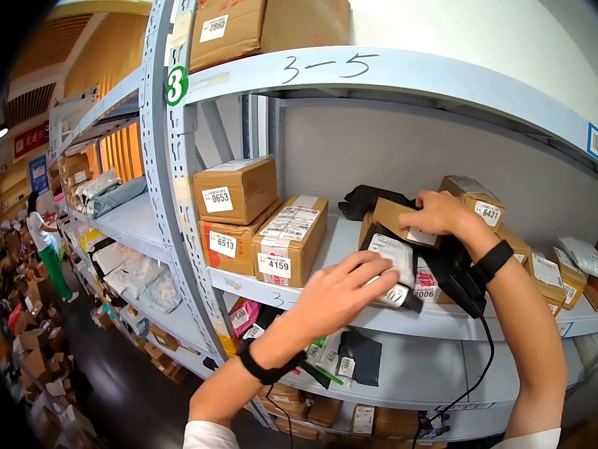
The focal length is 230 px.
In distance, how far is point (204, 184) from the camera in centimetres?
36.6

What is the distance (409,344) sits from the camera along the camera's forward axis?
60.4cm

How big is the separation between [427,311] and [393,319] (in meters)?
0.059

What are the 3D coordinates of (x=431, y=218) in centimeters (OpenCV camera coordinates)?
(16.9, -0.9, 26.1)

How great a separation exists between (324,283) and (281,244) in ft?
0.376

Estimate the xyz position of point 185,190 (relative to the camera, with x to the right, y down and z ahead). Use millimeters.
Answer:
(-207, -62, 379)

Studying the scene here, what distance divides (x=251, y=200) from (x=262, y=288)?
157 mm

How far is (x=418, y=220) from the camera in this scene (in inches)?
11.27

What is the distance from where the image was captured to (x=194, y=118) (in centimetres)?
34.2

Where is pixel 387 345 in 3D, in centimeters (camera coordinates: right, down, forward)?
(27.3, 38.4, 61.3)

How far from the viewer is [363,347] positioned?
57.7 cm

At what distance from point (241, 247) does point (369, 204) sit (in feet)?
1.138

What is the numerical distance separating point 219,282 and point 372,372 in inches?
18.56

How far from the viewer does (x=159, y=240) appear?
0.479 meters

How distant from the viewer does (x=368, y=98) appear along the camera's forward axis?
1.809 feet

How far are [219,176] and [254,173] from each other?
0.059 m

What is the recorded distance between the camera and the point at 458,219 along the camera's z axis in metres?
0.224

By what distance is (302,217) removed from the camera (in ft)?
1.430
